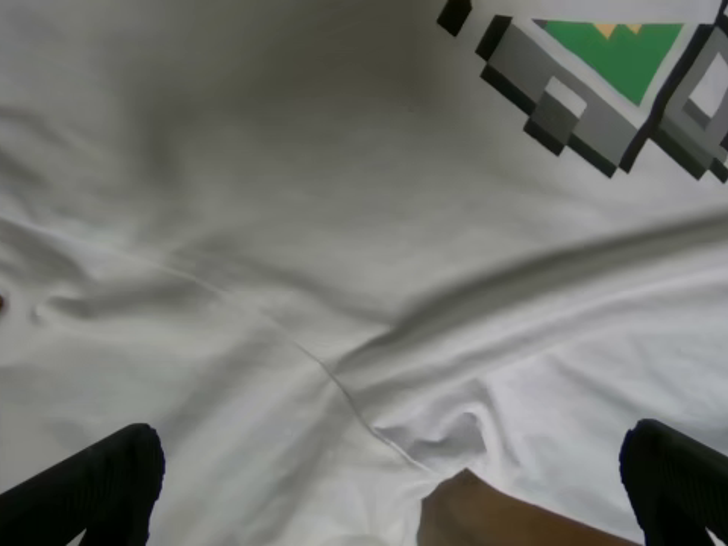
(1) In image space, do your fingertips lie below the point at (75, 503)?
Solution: no
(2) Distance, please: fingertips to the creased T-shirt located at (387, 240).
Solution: 103mm
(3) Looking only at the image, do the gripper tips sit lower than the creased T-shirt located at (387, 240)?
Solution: yes
